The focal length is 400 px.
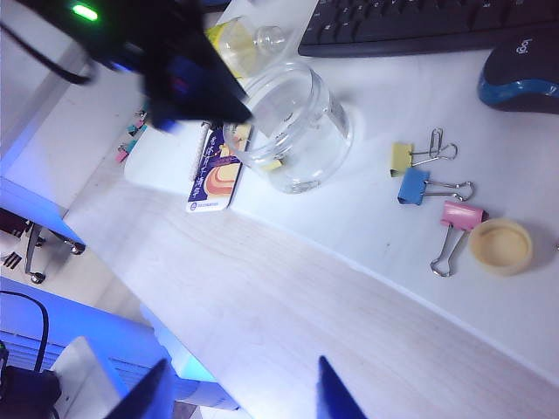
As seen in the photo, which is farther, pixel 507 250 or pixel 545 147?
pixel 545 147

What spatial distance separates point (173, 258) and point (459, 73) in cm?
40.1

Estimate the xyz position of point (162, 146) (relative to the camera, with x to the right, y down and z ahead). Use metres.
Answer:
(-0.176, -0.089, 0.572)

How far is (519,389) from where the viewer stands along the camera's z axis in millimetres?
253

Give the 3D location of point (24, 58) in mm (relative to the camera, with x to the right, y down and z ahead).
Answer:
(-445, -257, 679)

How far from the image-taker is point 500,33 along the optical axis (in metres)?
0.29

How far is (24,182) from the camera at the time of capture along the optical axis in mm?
744

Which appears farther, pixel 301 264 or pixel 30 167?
pixel 30 167

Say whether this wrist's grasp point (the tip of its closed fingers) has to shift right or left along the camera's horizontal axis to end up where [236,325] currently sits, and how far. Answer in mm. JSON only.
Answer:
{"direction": "left", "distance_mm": 42}

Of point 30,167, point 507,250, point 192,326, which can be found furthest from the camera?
point 30,167

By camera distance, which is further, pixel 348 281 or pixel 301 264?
pixel 301 264

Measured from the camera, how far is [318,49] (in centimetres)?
42.7

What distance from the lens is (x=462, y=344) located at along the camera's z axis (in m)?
0.28

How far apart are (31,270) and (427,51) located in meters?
3.06

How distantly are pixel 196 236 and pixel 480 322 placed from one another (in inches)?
14.75

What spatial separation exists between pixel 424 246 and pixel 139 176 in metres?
0.43

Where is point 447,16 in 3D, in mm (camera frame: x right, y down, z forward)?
(134, -158, 328)

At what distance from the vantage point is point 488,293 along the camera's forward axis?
0.772 ft

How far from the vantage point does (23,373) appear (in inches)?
18.53

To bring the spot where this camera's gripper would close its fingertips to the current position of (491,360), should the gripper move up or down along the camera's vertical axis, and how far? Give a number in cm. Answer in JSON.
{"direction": "down", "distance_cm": 6.6}

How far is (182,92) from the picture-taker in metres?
0.26

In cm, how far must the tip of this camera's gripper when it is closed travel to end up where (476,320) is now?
18.5

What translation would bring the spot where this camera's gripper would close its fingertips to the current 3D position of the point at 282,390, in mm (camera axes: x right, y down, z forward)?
(7, 123, 255)

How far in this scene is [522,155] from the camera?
0.26 meters

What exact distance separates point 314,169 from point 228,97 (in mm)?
102

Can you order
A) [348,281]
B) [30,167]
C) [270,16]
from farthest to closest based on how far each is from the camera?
[30,167]
[270,16]
[348,281]

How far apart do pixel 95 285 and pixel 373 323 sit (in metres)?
2.23
